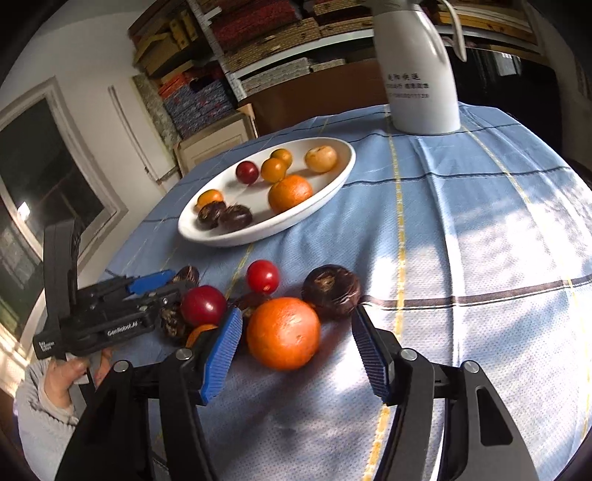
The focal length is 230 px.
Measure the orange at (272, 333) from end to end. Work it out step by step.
Real size ≈ 4.3 cm
Edge pixels: (246, 333), (320, 333)
Size in the image = 320 - 246 = 74 px
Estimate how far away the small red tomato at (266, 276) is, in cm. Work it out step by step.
Real size ≈ 2.7 cm
Edge pixels: (246, 276), (279, 276)
Size in the image = 279 - 246 = 33 px
Depth = focal length × real size / size in the image = 230 × 2.7 / 33 = 18.8 cm
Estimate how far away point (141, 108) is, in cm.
103.3
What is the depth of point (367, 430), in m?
0.090
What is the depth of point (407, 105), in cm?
29.2
